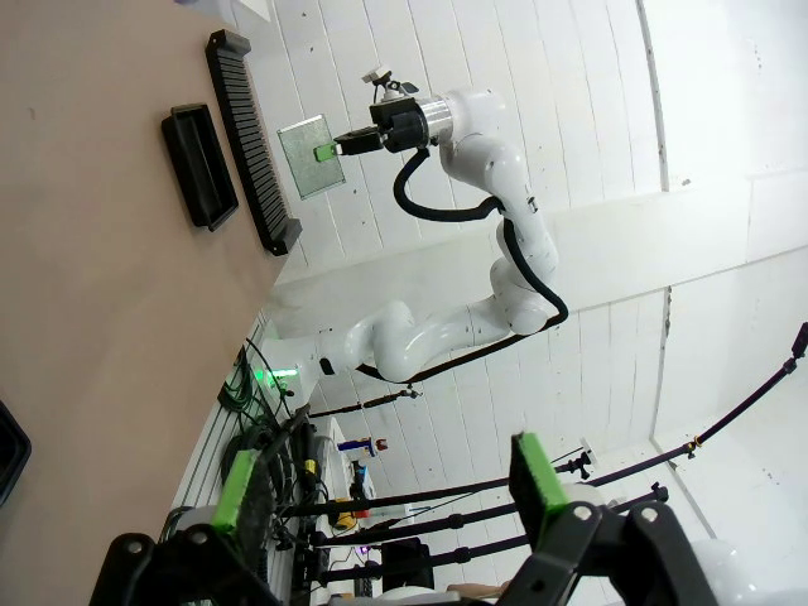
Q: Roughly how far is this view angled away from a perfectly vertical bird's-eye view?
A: 87°
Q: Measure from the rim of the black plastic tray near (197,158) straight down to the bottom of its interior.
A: 2.3 centimetres
